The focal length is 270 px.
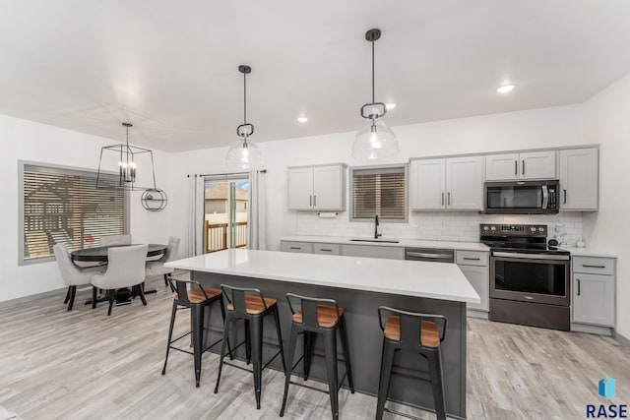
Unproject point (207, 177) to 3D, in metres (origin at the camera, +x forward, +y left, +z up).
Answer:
(6.10, 2.40, 0.72)

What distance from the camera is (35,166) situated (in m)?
4.27

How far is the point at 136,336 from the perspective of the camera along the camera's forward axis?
3.04 m

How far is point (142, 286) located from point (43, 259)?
1.59 m

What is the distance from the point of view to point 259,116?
3998 mm

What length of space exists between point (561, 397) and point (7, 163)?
6904 mm

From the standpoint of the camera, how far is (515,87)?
306cm

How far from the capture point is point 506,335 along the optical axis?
10.0ft

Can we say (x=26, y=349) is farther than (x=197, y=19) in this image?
Yes

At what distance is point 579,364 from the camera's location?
250cm

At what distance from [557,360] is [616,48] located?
2.80 m

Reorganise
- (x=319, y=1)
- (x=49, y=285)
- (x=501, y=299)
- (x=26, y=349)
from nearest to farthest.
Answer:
(x=319, y=1), (x=26, y=349), (x=501, y=299), (x=49, y=285)

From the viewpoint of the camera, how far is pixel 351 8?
6.18 feet

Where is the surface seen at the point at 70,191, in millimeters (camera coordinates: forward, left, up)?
(4699, 4200, 321)

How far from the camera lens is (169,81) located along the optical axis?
2.90 metres

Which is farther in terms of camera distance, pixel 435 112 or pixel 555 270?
pixel 435 112

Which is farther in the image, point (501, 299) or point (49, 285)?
point (49, 285)

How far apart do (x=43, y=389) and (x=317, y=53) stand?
3570mm

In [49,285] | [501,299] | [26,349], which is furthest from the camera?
[49,285]

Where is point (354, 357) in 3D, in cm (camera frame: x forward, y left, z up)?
(212, -31, -115)

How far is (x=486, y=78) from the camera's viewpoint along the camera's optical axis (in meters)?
2.85

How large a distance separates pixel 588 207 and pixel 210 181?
6341 mm

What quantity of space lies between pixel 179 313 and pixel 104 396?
5.57 feet
